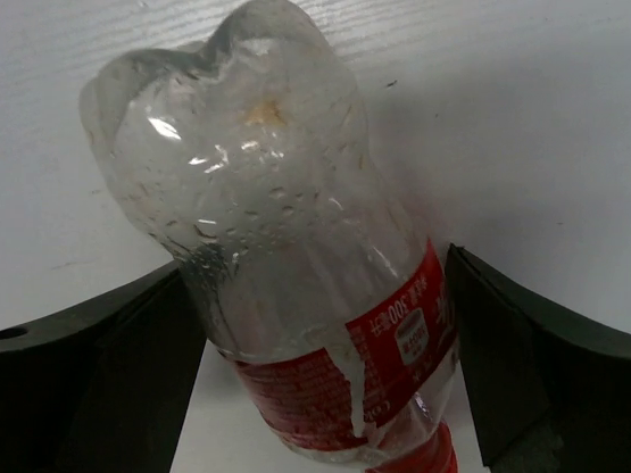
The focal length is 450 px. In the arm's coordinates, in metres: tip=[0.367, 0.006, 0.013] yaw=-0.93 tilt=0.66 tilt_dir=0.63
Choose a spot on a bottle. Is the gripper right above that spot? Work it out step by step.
Bottle: at (229, 142)
Going straight down, the gripper lands at: (332, 256)
Offset right in the image ≈ -0.022 m
Offset up in the image ≈ 0.041 m
Image right, in the arm's axes = (cos(yaw), sin(yaw)) = (cos(-0.93), sin(-0.93)) = (0.598, -0.802)
Image up, in the arm's axes = (-sin(yaw), cos(yaw)) = (0.802, 0.598)
Move = offset right × image right + offset up × image up = -0.022 × (0.598, -0.802) + 0.041 × (0.802, 0.598) = (0.020, 0.042) m
Goal = tip + move = (0.367, 0.006) + (0.020, 0.042) = (0.387, 0.048) m
Distance to move = √(0.020² + 0.042²) = 0.047 m
Lined up (within 0.02 m)? 0.047 ≥ 0.02, so no
